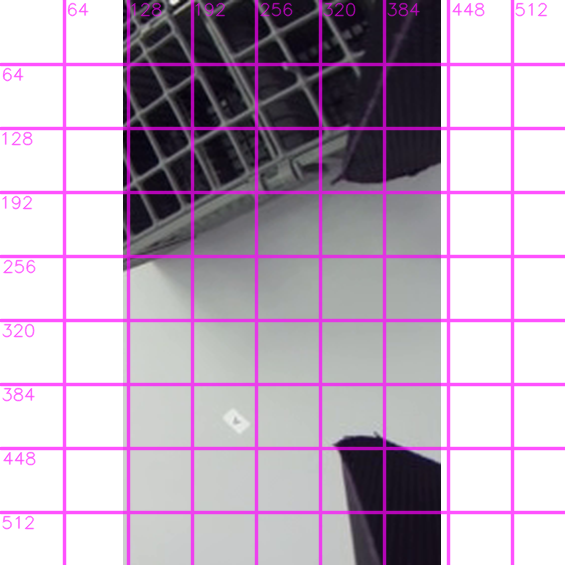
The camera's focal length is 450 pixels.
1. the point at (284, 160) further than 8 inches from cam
no
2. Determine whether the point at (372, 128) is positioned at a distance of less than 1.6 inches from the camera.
no
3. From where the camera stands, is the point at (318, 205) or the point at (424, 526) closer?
the point at (424, 526)
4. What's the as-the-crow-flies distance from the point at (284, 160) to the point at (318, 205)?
4.9 inches
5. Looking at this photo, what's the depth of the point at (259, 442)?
12.8 inches
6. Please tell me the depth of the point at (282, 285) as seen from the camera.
11.3 inches
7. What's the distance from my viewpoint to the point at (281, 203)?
10.8 inches
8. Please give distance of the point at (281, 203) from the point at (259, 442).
6.9 inches
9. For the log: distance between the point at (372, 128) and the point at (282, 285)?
8.3 inches
